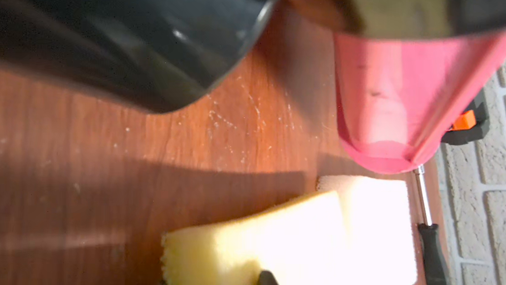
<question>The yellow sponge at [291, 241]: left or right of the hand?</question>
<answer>Right, that's it.</answer>
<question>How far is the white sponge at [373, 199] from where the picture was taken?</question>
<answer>That's 197 millimetres.</answer>
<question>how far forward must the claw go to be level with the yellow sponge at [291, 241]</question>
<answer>17 millimetres from the fingertips.</answer>
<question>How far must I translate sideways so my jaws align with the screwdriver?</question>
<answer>Should be 249 millimetres right.</answer>
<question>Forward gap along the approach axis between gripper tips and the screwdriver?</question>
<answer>168 millimetres more.</answer>
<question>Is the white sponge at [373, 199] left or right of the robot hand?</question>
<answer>I'd say right.</answer>
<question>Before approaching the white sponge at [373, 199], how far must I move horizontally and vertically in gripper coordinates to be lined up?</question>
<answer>Move the gripper 99 millimetres right and 50 millimetres down.</answer>
